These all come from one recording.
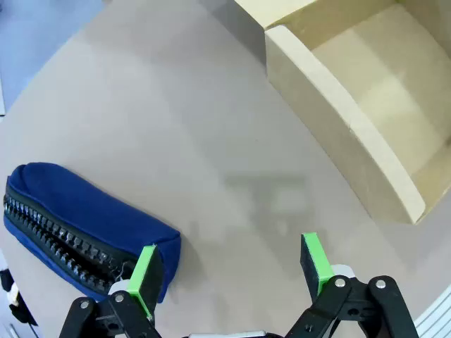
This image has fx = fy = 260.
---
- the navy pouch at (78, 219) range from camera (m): 0.201
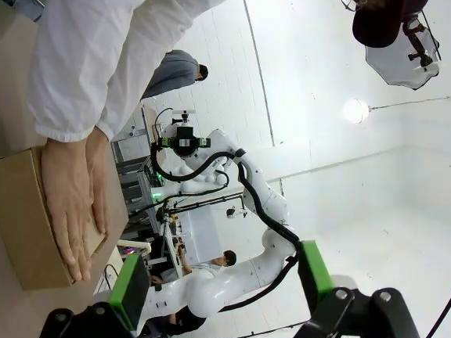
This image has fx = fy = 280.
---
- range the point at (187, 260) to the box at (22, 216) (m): 2.368
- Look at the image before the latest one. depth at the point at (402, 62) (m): 0.235
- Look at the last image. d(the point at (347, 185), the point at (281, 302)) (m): 2.532
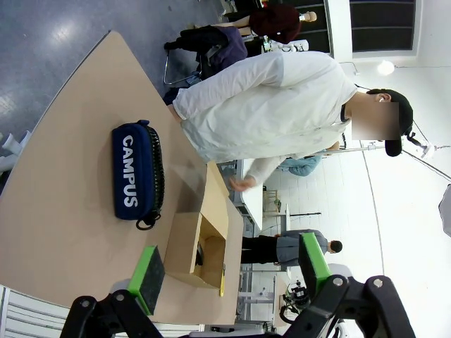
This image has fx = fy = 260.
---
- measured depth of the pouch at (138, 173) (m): 0.493
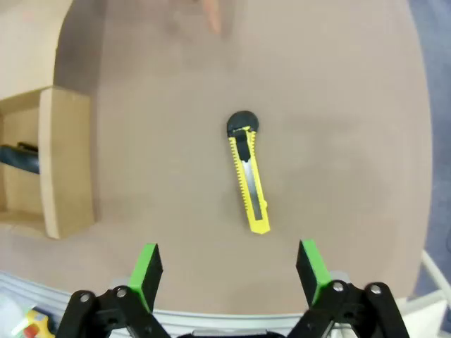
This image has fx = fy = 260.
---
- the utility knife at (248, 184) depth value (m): 0.300
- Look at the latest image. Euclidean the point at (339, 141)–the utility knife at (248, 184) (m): 0.124
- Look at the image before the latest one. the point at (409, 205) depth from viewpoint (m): 3.758
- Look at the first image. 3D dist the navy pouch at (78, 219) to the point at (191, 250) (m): 0.115
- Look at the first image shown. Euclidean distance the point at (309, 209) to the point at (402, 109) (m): 0.155
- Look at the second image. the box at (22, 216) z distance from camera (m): 0.280
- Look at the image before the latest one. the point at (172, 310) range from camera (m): 0.662
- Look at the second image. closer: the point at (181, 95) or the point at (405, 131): point at (181, 95)
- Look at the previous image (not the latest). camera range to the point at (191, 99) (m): 0.838
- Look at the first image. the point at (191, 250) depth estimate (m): 0.250
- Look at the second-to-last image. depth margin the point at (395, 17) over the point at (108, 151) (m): 3.090
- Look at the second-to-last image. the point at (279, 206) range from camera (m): 4.120
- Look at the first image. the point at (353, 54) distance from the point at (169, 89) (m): 0.215
